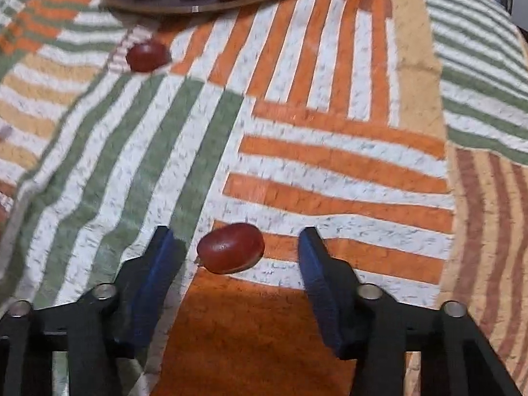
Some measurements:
Question: Which one is more in the foreground, the striped bedspread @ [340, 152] or the loose red grape?
a) the loose red grape
b) the striped bedspread
Answer: a

Question: how wide the loose red grape is?
a) 1.7 cm
b) 2.8 cm
Answer: b

